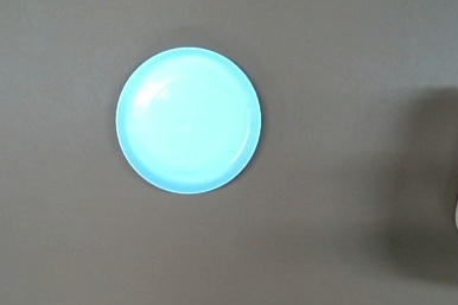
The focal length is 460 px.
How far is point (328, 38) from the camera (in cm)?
58.0
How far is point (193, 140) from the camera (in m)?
0.60
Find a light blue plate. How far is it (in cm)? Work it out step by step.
Pixel: (188, 110)
Edges: (188, 48), (188, 194)
Size in pixels = 194 − 48 = 146 px
True size ≈ 18.6 cm
Distance from the camera = focal length × true size ÷ size in pixels = 460 × 18.6 ÷ 146 = 58.6 cm
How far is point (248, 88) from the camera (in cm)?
57.9
